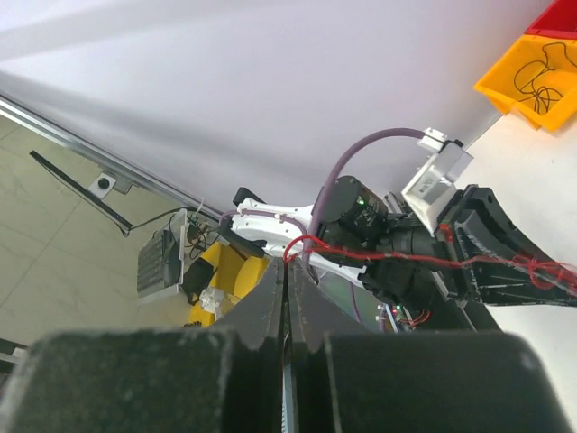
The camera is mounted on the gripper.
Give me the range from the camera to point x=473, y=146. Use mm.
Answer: 721mm.
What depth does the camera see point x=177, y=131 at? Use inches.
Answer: 29.3in.
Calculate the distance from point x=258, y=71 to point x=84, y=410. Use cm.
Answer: 72.2cm.
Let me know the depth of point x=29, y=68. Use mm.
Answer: 652mm.
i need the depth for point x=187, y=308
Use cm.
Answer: 301.5cm.
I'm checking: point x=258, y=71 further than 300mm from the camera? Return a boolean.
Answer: True
